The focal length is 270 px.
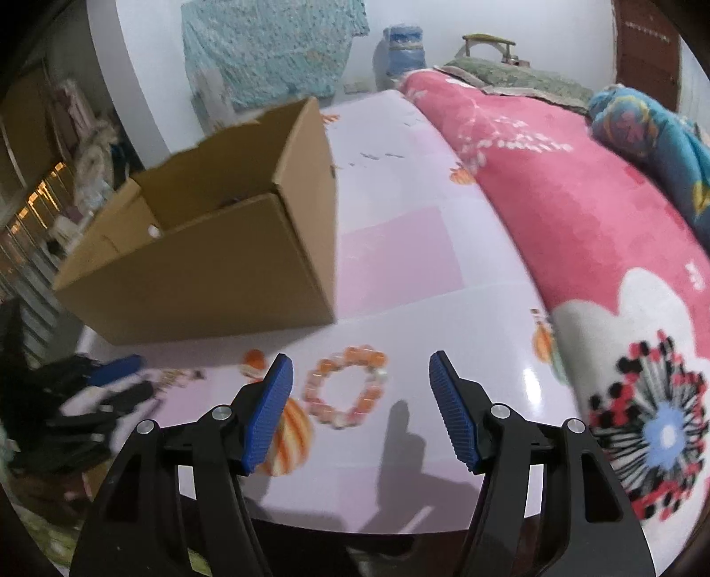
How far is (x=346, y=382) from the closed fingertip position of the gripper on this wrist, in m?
0.044

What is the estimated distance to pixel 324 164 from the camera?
0.802 ft

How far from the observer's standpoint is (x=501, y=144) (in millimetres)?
257

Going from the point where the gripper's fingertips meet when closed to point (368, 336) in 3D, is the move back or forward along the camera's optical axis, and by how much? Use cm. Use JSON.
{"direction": "forward", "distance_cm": 5.3}

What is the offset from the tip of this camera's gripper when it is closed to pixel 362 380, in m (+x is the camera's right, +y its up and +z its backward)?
(-0.001, -0.019, -0.035)

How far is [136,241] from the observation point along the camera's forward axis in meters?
0.284

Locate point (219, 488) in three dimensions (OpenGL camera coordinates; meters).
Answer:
(-0.034, -0.046, -0.045)

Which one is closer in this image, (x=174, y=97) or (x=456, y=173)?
(x=456, y=173)

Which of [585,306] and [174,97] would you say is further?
[174,97]

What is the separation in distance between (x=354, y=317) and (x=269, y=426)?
0.388ft

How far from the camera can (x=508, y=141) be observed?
258mm

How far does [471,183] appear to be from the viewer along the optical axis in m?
0.248

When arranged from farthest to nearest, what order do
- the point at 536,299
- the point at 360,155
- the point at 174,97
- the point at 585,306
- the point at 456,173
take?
the point at 174,97, the point at 360,155, the point at 456,173, the point at 536,299, the point at 585,306

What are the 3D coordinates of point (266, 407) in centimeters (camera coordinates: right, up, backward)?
(-3.3, -4.0, -8.3)

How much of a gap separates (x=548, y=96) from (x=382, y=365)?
715 millimetres

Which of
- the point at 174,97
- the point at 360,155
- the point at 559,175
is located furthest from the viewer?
the point at 174,97

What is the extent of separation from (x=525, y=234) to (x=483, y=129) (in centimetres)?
20.4

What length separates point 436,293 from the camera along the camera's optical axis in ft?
0.599

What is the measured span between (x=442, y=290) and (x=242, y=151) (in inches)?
10.95

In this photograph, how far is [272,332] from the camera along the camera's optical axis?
20.1 cm

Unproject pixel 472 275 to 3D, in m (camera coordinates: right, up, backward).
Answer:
(0.077, 0.012, -0.181)

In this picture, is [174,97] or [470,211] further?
[174,97]

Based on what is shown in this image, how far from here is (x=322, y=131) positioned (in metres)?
0.254

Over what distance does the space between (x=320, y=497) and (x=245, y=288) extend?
0.133 meters

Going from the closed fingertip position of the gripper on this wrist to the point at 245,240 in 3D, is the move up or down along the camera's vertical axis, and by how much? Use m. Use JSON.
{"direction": "up", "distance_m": 0.062}

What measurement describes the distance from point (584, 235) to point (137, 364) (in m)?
0.383

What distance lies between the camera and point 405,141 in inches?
13.34
